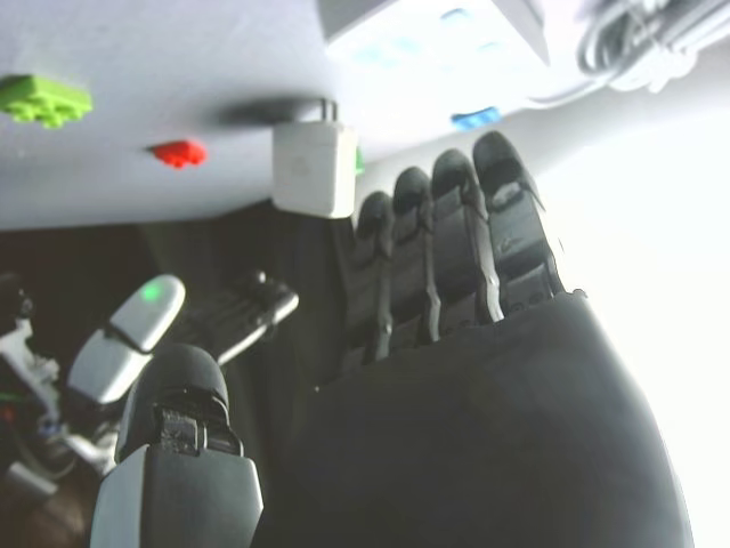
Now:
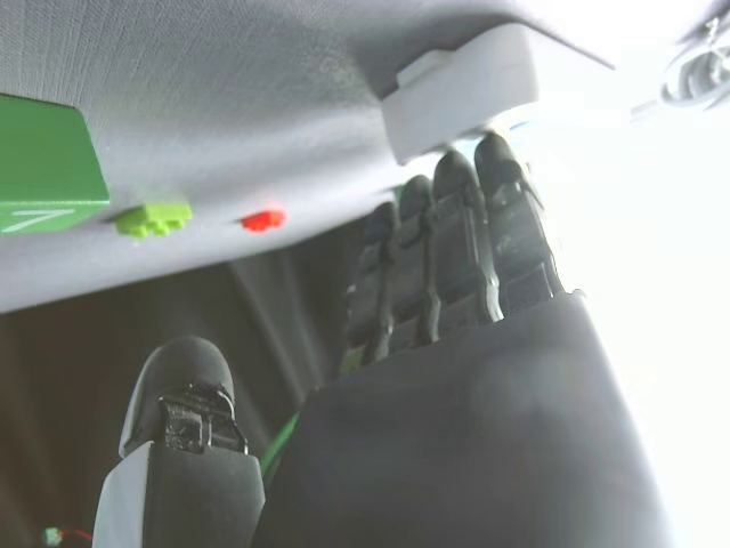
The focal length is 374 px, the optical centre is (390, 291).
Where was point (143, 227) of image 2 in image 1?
[28, 106]
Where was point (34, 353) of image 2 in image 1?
out of view
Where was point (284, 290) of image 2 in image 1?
[200, 263]
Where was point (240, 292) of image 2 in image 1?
[148, 259]
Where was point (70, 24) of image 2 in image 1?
out of view
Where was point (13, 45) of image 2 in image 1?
out of view
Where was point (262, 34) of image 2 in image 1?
out of view
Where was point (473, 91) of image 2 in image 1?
out of view
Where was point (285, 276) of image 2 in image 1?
[203, 249]
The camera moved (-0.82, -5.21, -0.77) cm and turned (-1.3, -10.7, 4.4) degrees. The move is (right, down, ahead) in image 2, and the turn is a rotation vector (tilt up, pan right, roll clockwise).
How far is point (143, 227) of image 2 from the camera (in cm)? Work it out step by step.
Same point in image 1: (28, 106)
Lens distortion: too large to triangulate
Depth by eye ≈ 23.8 cm
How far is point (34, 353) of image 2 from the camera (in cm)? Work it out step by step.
Same point in image 1: out of view, so can't triangulate
Depth by eye ≈ 60.0 cm
